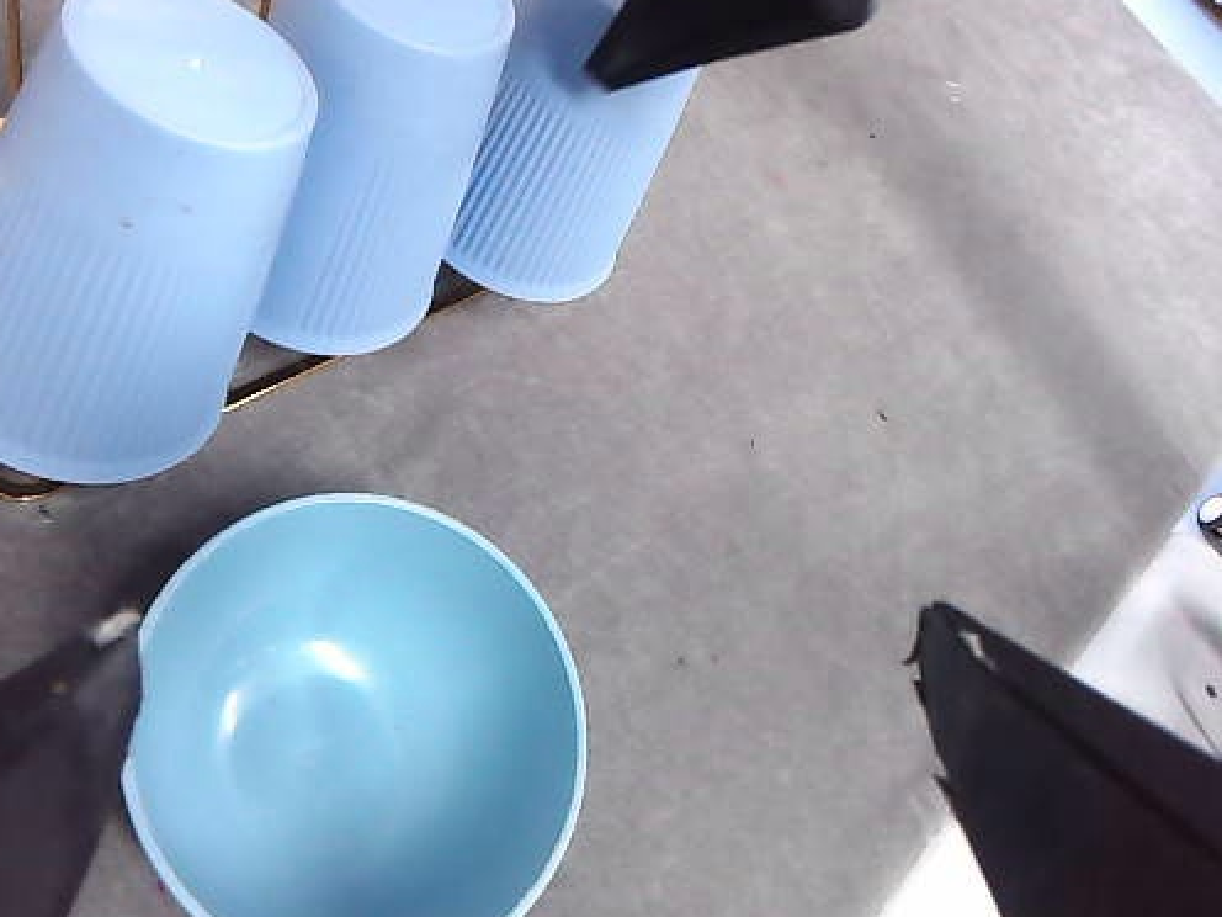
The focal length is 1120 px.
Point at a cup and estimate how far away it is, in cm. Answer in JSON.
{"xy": [87, 301], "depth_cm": 25.4}
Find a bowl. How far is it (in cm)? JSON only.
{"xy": [356, 762], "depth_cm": 32.4}
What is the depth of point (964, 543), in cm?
48.7
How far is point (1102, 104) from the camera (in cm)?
75.7
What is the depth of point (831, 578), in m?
0.446
